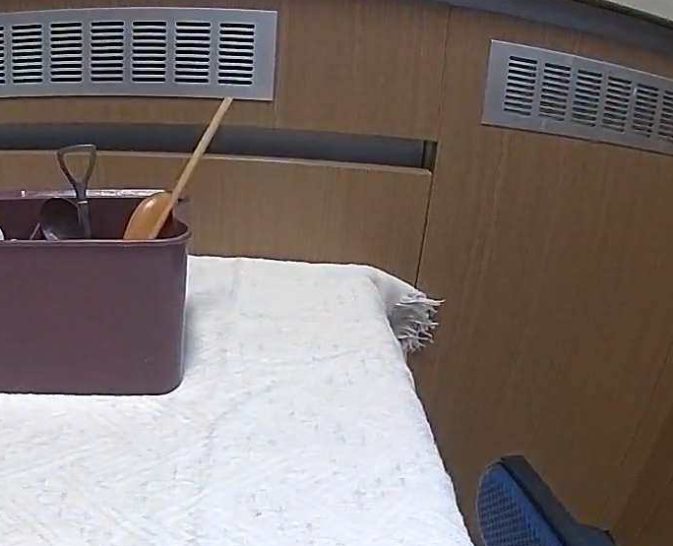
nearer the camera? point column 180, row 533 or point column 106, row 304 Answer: Point column 180, row 533 is nearer.
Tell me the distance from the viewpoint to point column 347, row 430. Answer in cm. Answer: 35.1 cm from the camera.
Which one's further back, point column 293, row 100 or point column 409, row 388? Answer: Farther: point column 293, row 100
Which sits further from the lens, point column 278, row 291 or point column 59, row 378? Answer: Point column 278, row 291 is farther.
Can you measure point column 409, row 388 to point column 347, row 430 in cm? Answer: I get 6.6 cm.
